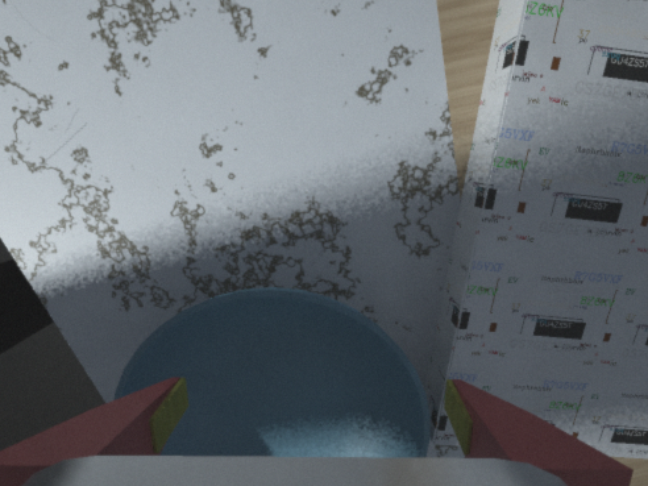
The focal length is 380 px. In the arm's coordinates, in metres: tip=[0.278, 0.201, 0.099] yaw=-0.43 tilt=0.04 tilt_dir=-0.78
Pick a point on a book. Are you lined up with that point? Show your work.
Book: pixel (611, 204)
Going straight down, the gripper lands at: (318, 332)
Error right in the image: about 0.133 m
Error up in the image: about 0.072 m
Image right, in the arm's axes = (cos(yaw), sin(yaw)) = (cos(-0.43), sin(-0.43)) = (0.909, -0.417)
Image up, in the arm's axes = (-sin(yaw), cos(yaw)) = (0.417, 0.909)
Move = error right * image right + error up * image up = 0.133 * (0.909, -0.417) + 0.072 * (0.417, 0.909) = (0.151, 0.010) m
Goal = tip + move = (0.278, 0.201) + (0.151, 0.010) = (0.429, 0.211) m
Distance to move = sqrt(0.151^2 + 0.010^2) = 0.151 m
Lined up (within 0.02 m)? 0.151 >= 0.02, so no
